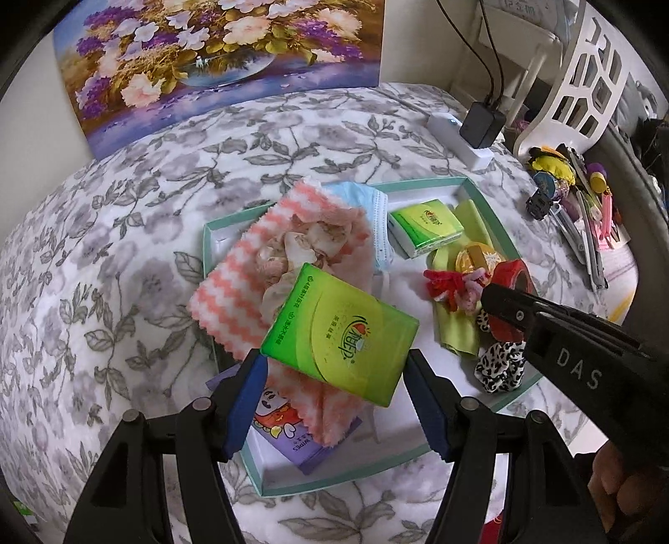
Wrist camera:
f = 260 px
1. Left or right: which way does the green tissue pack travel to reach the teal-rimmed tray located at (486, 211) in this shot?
Right
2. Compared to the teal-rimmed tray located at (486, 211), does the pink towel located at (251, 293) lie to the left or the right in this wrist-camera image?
Left
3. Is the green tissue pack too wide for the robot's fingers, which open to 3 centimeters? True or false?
True
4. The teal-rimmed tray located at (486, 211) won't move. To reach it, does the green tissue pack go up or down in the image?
Up
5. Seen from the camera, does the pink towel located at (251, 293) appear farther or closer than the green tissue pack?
Farther
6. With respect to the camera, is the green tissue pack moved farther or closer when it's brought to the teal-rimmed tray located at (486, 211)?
Farther
